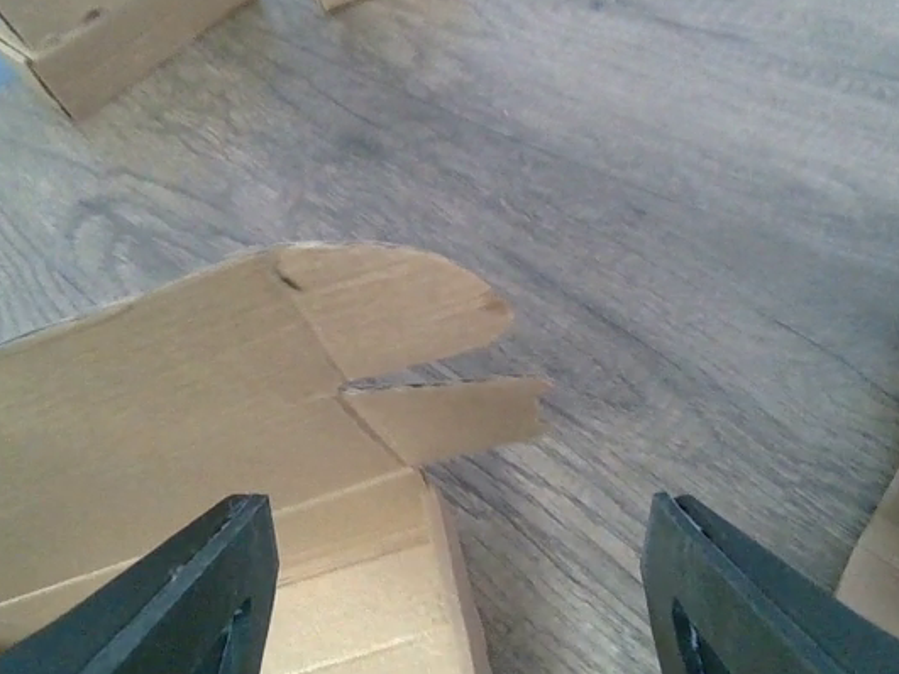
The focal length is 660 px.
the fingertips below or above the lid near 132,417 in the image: Below
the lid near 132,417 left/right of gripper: Left
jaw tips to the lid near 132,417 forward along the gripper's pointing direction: 0.04 m
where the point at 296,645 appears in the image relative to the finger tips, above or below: Below
